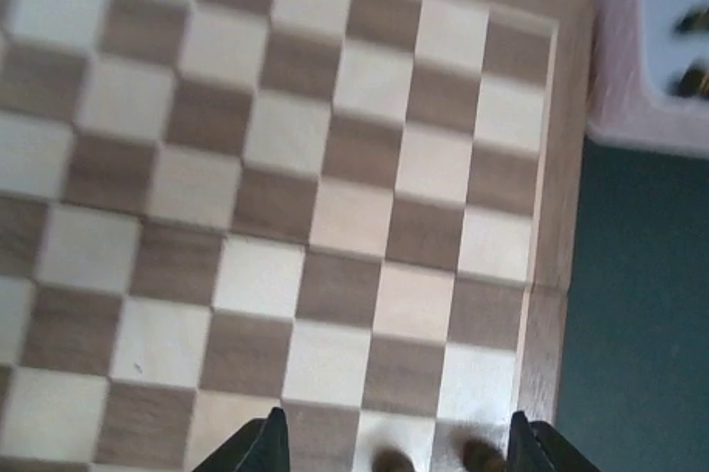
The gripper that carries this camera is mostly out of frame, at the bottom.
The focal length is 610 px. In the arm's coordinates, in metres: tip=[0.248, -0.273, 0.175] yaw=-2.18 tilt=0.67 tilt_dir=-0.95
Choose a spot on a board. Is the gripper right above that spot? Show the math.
Board: at (288, 177)
Where the gripper would land: (309, 393)
Error right in the picture ≈ -0.011 m
Error up in the picture ≈ 0.082 m
Picture right, in the arm's axes = (cos(yaw), sin(yaw)) = (cos(-2.18), sin(-2.18)) = (-0.572, -0.820)
Picture up, in the arm's axes = (-sin(yaw), cos(yaw)) = (0.820, -0.572)
Move = error right × picture right + error up × picture up = -0.011 × (-0.572, -0.820) + 0.082 × (0.820, -0.572) = (0.074, -0.038) m
New position = tip + move = (0.248, -0.273) + (0.074, -0.038) = (0.322, -0.311) m
Length of the move = √(0.074² + (-0.038)²) = 0.083 m
Lined up (within 0.02 m)? 0.083 ≥ 0.02, so no
